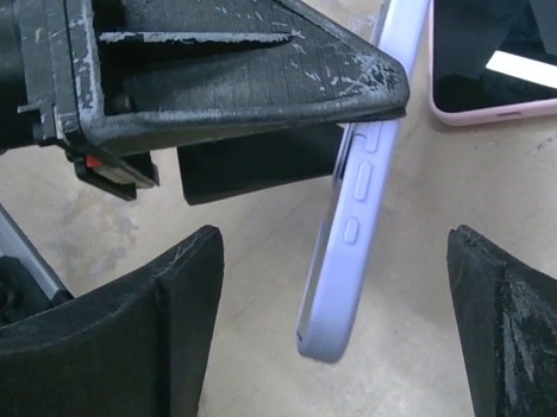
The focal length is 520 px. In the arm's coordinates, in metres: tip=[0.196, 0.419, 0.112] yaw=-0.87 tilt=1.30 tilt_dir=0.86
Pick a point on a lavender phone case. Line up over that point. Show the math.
Lavender phone case: pixel (368, 176)
Spot straight below the gripper: (334, 236)
Offset right in the picture ≈ 0.015 m
Offset up in the picture ≈ 0.013 m
Picture right, in the arm's axes = (cos(yaw), sin(yaw)) = (cos(-0.87), sin(-0.87)) = (0.645, -0.764)
Picture up, in the arm's axes = (-sin(yaw), cos(yaw)) = (0.764, 0.645)
Move = offset right × picture right + offset up × picture up = 0.015 × (0.645, -0.764) + 0.013 × (0.764, 0.645) = (0.020, -0.003) m
Target = tip + move = (0.196, 0.419) + (0.020, -0.003) = (0.216, 0.416) m
Length of the move = √(0.020² + (-0.003)²) = 0.02022 m
Lined up already (within 0.02 m)? 0.02022 ≥ 0.02, so no
